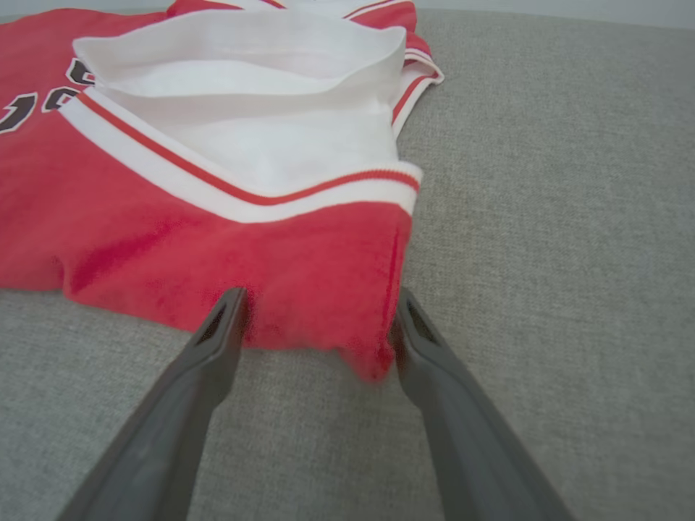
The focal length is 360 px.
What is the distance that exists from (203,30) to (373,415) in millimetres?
161

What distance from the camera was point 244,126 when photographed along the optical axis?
137 mm

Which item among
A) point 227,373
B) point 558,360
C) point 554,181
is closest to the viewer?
point 227,373

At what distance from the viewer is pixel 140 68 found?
14.2 cm

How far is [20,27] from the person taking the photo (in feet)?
0.774

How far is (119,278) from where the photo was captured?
4.36 inches

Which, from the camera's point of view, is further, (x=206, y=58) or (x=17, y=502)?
(x=206, y=58)

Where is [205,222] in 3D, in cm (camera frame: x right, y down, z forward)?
(-4.8, -1.3, 11.7)

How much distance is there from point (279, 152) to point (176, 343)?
7.4 cm

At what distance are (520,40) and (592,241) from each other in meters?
0.151

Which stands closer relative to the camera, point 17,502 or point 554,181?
point 17,502

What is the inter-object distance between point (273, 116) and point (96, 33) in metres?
0.181

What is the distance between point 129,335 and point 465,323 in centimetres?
10.4

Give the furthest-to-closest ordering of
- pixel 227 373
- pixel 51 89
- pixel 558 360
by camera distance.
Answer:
1. pixel 51 89
2. pixel 558 360
3. pixel 227 373

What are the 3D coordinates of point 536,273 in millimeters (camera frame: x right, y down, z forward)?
(60, 4, 117)

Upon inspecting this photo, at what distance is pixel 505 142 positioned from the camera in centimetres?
15.0

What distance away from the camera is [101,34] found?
0.215 meters

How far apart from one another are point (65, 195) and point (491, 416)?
0.150 meters

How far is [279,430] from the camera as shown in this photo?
9.5cm

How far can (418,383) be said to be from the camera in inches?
3.14

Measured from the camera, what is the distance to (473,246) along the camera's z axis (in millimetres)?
122

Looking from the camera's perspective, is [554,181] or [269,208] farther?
[554,181]

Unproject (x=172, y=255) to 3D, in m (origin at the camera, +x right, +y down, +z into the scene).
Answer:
(-0.057, -0.002, 0.113)
